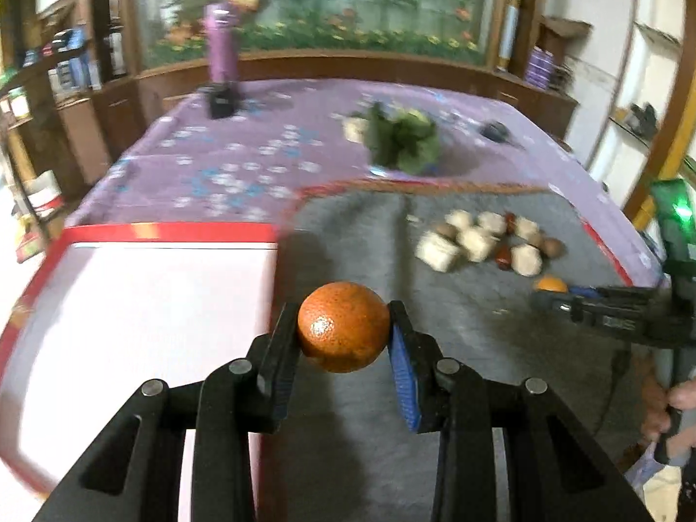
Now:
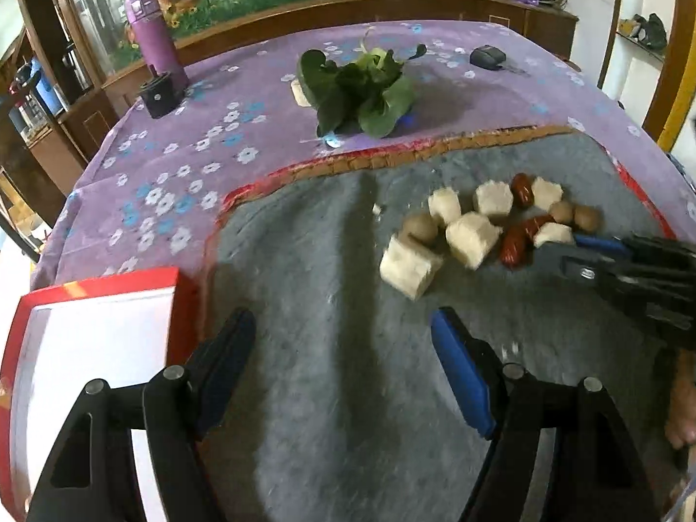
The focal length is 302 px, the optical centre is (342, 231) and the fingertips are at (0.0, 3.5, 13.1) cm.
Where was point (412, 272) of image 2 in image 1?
[440, 253]
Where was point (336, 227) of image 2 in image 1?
[386, 224]
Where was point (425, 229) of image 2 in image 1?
[447, 231]
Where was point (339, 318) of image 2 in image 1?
[391, 276]
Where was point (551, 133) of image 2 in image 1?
[535, 192]
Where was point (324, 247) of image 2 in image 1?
[378, 234]
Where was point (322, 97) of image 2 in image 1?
[379, 139]
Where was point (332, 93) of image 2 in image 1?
[385, 138]
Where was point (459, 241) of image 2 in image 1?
[468, 242]
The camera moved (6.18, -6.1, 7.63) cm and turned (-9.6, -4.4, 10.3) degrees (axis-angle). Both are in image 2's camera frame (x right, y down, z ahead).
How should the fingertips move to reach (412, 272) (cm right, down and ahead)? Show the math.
Same point in image 1: (440, 253)
Lens distortion: small
Without the rotation = (440, 253) rotated by (9.6, 4.4, -10.3) degrees = (465, 182)
Disparity in y = 182 - 272 = -90 px
Pixels from centre = 182 - 231 = -49 px
Depth = (focal length · move down - pixels from centre · move ahead) / disparity = (302 · (-6.1) - (-49) · 7.63) / (-90) = (-1842.2 - (-373.87)) / (-90) = -1468.33 / (-90) = 16.3 cm
Right of the camera = (x - centre x) · depth / focal length = (412 - 342) · 16.3 / 302 = 3.8 cm
Down from the camera = (y - centre y) · depth / focal length = (272 - 231) · 16.3 / 302 = 2.2 cm
Offset = (right, down, depth) - fingertips = (3.8, 2.2, 16.3) - (0.0, 3.5, 13.1) = (3.8, -1.3, 3.2) cm
Is that point where the fingertips would close? no
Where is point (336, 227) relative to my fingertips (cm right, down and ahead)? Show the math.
Same point in image 1: (386, 224)
Lens distortion: small
Without the rotation = (386, 224) rotated by (9.6, 4.4, -10.3) degrees = (404, 162)
Disparity in x = 404 - 336 = 68 px
Pixels from centre = 404 - 342 = 62 px
Depth = (focal length · move right - pixels from centre · move ahead) / disparity = (302 · 6.18 - 62 · 7.63) / 68 = (1866.36 - 473.06) / 68 = 1393.3 / 68 = 20.5 cm
Right of the camera = (x - centre x) · depth / focal length = (336 - 342) · 20.5 / 302 = -0.4 cm
Down from the camera = (y - centre y) · depth / focal length = (227 - 231) · 20.5 / 302 = -0.3 cm
Offset = (right, down, depth) - fingertips = (-0.4, -0.3, 20.5) - (0.0, 3.5, 13.1) = (-0.4, -3.8, 7.4) cm
Is that point where the fingertips would close? no
